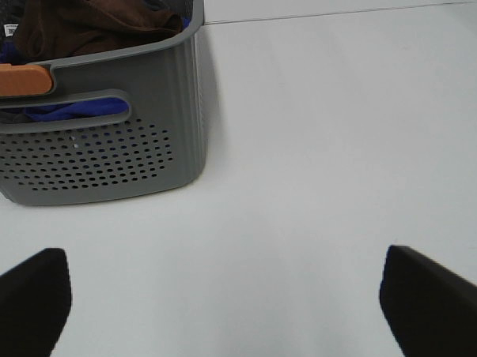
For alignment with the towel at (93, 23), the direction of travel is left.
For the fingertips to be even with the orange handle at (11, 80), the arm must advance 8.0 in.
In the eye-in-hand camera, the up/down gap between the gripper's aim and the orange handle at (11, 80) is 1.3 in up.
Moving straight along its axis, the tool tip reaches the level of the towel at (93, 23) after 15.9 in.
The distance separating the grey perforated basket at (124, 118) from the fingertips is 10.1 in.
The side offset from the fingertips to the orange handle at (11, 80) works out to 6.3 in to the left.
